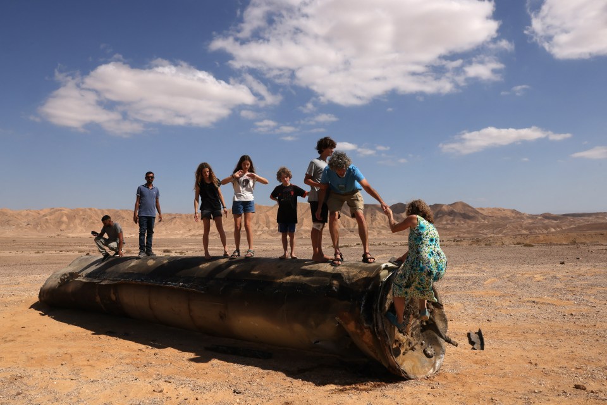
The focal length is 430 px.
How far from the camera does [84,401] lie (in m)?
4.68

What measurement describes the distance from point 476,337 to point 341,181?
10.7ft

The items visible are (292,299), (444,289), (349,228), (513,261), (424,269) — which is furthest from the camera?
(349,228)

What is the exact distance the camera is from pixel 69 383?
206 inches

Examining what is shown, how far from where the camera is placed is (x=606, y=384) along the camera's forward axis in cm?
496

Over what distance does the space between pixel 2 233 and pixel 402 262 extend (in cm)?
8840

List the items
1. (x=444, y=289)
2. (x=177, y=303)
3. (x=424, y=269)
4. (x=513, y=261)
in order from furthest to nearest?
(x=513, y=261) → (x=444, y=289) → (x=177, y=303) → (x=424, y=269)

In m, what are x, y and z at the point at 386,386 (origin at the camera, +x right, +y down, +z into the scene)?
(0.96, 2.11, 5.00)

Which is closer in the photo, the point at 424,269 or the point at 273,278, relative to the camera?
the point at 424,269

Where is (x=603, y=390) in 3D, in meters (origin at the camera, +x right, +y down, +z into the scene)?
(3.30, 2.06, 4.77)

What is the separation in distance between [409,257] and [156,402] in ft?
10.4

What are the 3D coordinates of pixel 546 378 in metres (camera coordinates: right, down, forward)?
(2.88, 2.09, 5.15)

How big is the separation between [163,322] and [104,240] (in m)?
3.37

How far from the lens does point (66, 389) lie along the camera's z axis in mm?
5051

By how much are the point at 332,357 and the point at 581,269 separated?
14.3 meters

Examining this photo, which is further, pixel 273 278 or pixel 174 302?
pixel 174 302

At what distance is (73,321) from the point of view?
8.62 meters

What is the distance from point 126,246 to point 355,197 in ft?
128

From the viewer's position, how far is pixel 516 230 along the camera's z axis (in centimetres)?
7300

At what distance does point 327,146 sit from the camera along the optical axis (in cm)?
679

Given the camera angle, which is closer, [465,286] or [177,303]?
[177,303]

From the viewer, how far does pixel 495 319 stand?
8.48 meters

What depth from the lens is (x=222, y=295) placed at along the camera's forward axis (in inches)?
252
